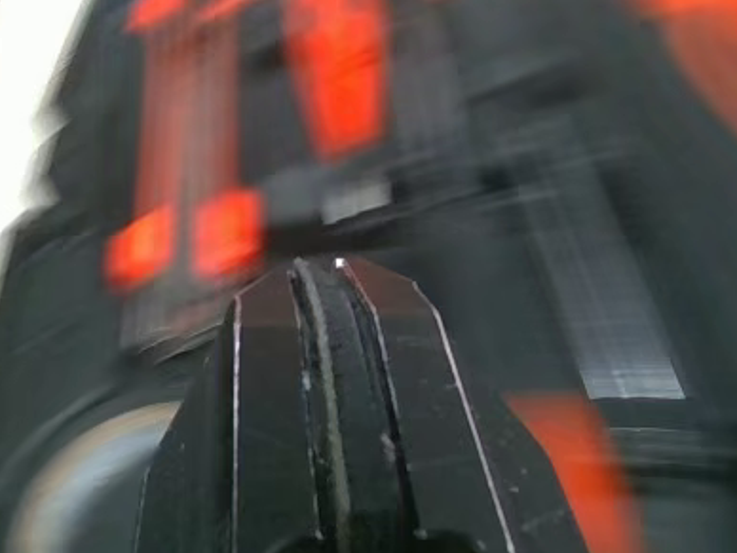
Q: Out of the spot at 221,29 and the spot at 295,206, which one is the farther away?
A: That's the spot at 221,29.
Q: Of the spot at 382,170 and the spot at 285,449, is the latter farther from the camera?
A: No
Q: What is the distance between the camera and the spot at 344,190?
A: About 19.0 centimeters.
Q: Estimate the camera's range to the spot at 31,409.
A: That's 16.9 centimeters.
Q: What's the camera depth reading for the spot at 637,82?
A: Close to 20.3 centimeters.
